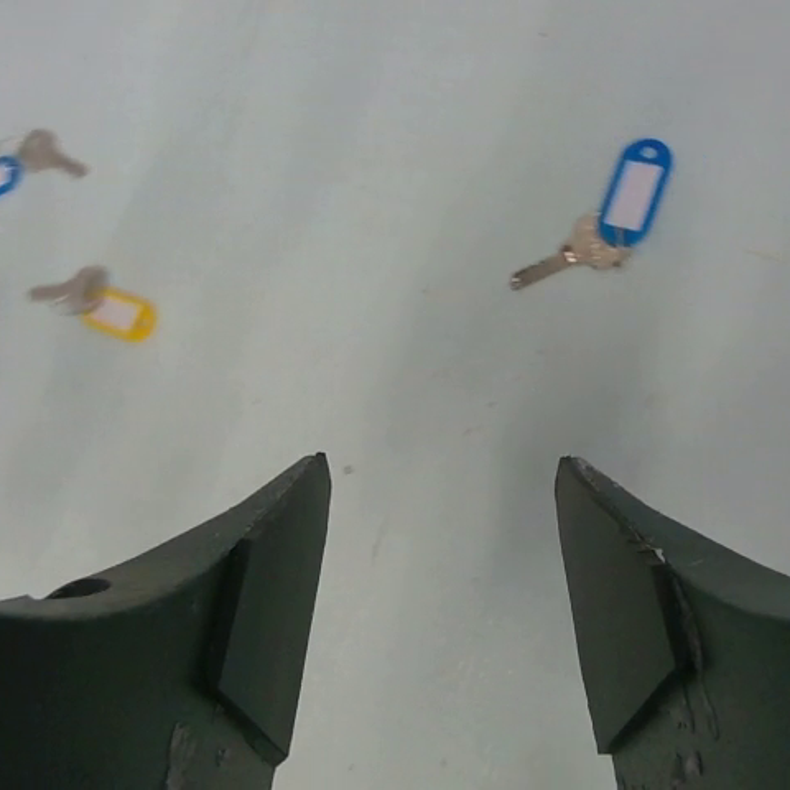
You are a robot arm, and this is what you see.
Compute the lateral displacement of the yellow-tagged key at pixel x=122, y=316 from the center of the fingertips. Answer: 6.6 inches left, more or less.
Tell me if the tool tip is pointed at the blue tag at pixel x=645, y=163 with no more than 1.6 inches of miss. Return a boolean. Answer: False
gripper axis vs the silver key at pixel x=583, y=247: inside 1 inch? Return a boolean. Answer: False
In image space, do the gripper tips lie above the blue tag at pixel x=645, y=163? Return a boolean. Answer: False.
